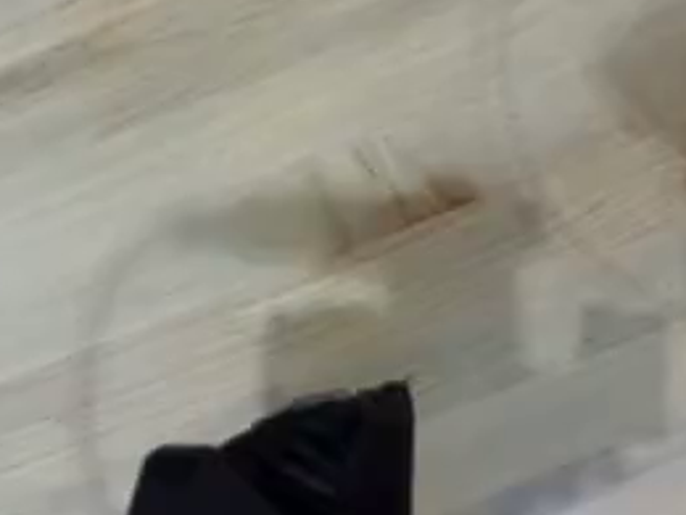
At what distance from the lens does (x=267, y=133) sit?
47.1cm

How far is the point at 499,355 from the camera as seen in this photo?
1.529ft

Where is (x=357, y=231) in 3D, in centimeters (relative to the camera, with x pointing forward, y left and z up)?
(46.9, -0.8, 1.2)

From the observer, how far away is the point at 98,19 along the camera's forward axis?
47.4 centimetres

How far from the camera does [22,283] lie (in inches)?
18.43

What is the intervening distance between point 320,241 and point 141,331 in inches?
3.78

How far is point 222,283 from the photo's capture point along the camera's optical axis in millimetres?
468

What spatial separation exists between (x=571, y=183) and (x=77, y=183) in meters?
0.24

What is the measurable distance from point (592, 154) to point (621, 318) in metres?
0.08

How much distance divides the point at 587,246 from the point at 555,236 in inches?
0.66

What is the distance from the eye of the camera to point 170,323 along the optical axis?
46.7 centimetres

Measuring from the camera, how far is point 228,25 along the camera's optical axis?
474mm

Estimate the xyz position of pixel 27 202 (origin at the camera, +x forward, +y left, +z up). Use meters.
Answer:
(0.470, 0.148, 0.025)

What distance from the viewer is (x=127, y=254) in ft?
1.54

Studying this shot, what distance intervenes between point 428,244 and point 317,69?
99mm

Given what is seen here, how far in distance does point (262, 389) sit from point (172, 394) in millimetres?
43

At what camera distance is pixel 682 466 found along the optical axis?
46.3cm

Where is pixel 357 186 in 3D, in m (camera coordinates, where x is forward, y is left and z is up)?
(0.470, -0.008, 0.034)
